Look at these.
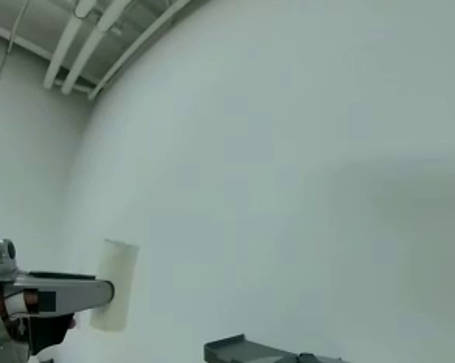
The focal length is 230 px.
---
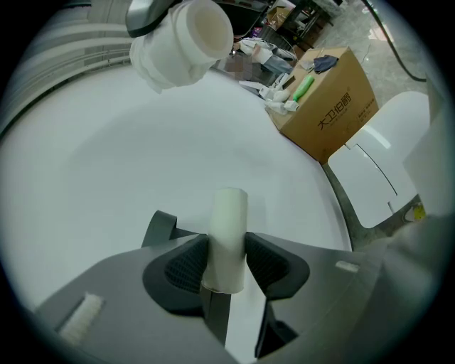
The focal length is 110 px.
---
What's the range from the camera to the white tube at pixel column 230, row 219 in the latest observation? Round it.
The camera is 4 inches from the white tube at pixel column 230, row 219 in the latest observation.
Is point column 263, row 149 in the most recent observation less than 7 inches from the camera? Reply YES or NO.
NO
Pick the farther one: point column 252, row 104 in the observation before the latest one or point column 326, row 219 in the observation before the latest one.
The farther one is point column 252, row 104 in the observation before the latest one.
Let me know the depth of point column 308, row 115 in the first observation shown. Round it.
Its depth is about 15 inches.
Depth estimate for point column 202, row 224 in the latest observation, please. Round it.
About 7 inches.
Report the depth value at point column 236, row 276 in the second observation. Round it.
Looks like 3 inches.
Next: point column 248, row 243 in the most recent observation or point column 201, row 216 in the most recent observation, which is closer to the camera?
Point column 248, row 243 in the most recent observation sits closer.
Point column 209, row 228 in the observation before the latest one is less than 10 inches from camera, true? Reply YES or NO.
NO
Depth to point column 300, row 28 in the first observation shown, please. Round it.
The depth is 20 inches.
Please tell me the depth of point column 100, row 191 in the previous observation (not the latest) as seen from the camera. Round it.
That's 42 inches.
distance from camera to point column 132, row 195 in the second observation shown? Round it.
It's about 6 inches away.
